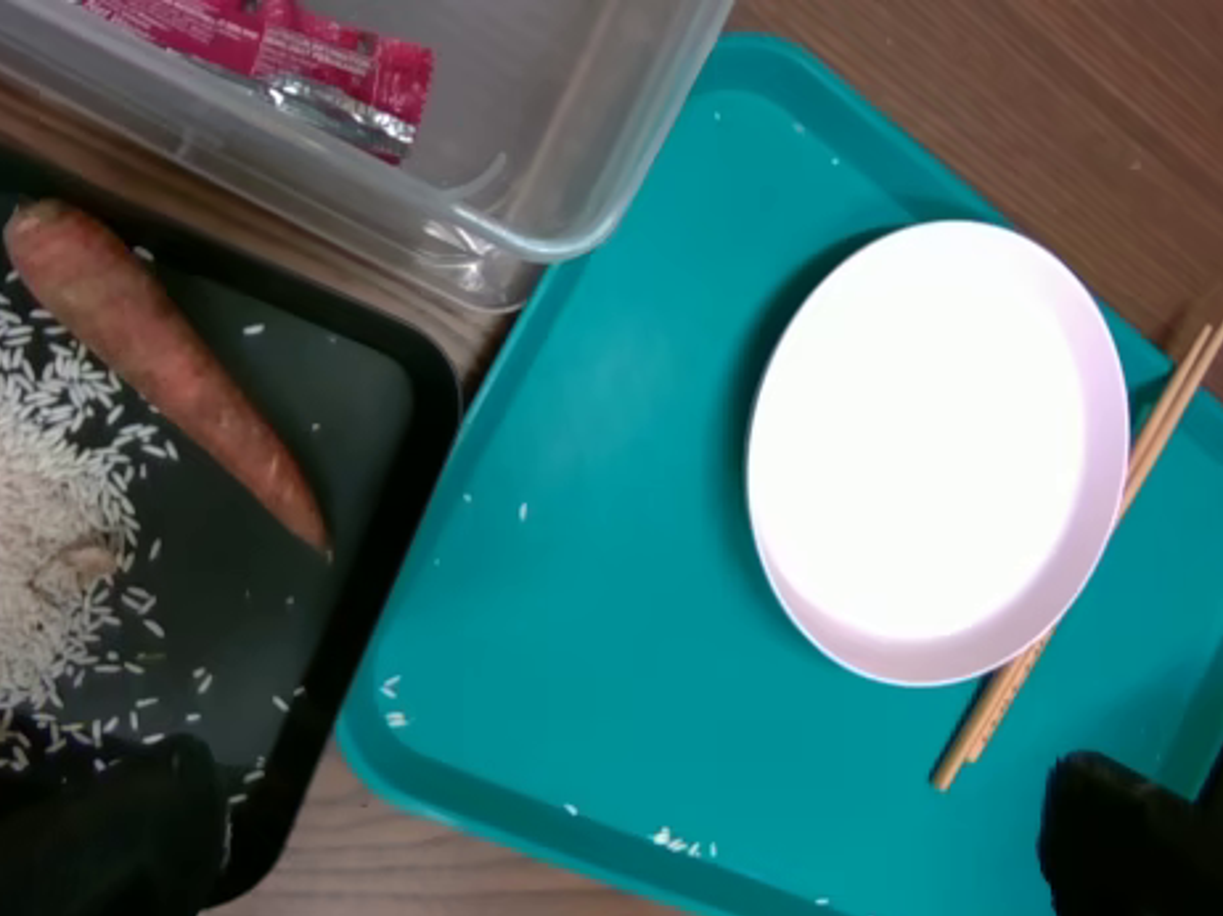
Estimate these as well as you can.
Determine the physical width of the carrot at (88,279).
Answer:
0.9 in
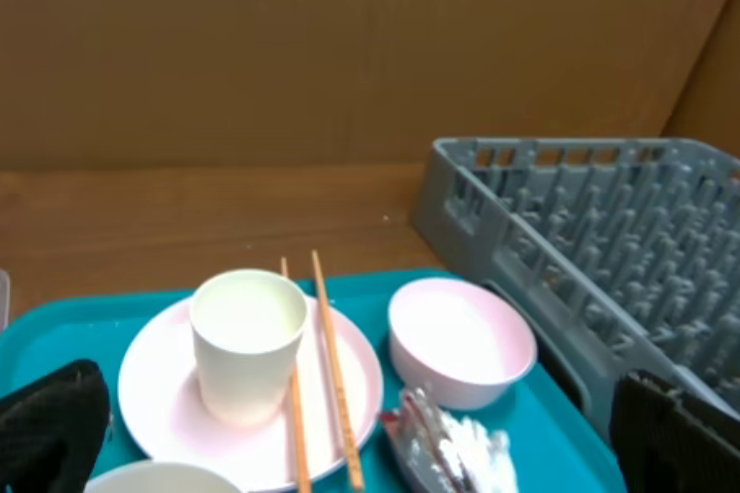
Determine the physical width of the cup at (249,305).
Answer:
2.5 in
